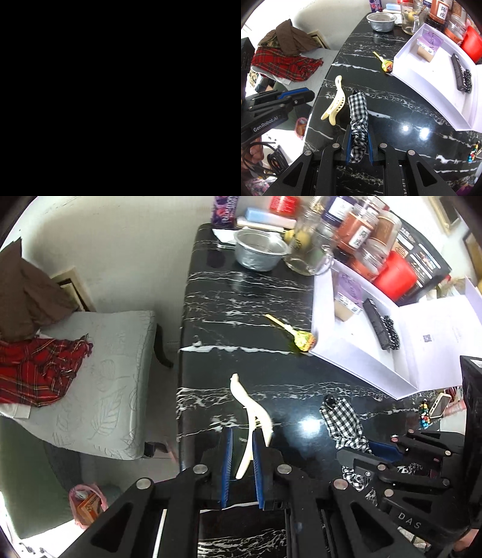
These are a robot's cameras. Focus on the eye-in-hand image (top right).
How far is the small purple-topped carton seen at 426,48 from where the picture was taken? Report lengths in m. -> 0.139 meters
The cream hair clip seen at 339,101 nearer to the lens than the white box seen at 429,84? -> no
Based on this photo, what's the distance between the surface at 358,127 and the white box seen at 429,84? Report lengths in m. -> 0.133 meters
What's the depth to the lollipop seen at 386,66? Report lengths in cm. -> 18.0 centimeters
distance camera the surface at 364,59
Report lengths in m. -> 0.224 meters
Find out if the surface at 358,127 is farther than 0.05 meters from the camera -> yes
